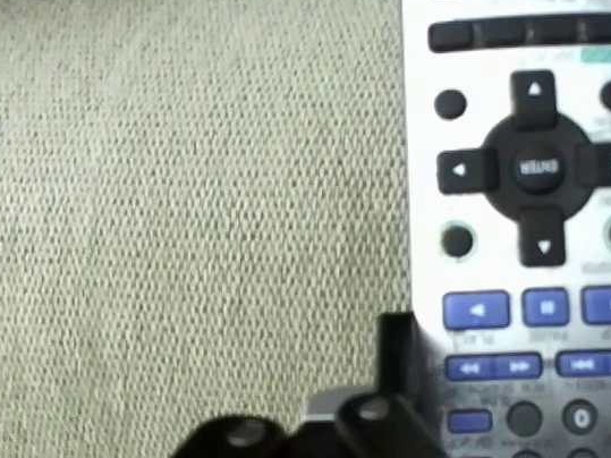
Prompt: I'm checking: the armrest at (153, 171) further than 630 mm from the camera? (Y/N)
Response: N.

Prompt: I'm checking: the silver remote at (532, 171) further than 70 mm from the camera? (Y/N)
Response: Y.

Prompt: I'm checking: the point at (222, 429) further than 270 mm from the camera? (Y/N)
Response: N.

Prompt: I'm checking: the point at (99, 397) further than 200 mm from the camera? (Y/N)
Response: Y.

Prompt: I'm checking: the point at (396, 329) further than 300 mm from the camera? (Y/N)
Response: N.

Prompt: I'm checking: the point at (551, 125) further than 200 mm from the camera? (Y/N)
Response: N.

